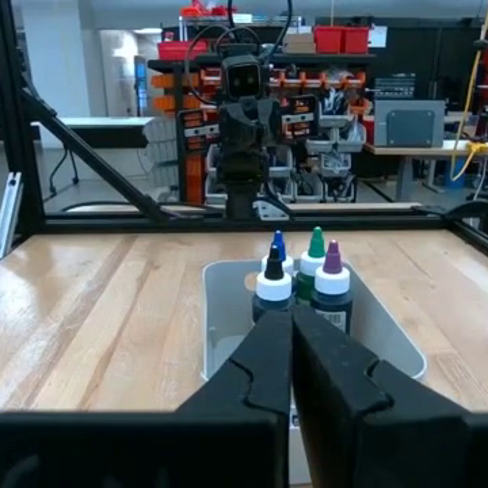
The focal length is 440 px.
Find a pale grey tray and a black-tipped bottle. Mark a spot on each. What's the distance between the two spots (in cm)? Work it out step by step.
Pale grey tray: at (374, 330), depth: about 34.5 cm
Black-tipped bottle: at (273, 298), depth: about 34.3 cm
Offset in the image plane: about 8.4 cm
Depth offset = 34.5 - 34.3 = 0.2 cm
Total distance = sqrt(offset in the image plane^2 + depth offset^2) = sqrt(8.4^2 + 0.2^2) = 8.4 cm
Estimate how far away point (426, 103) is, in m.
2.213
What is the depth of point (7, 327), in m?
0.465
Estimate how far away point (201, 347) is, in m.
0.427
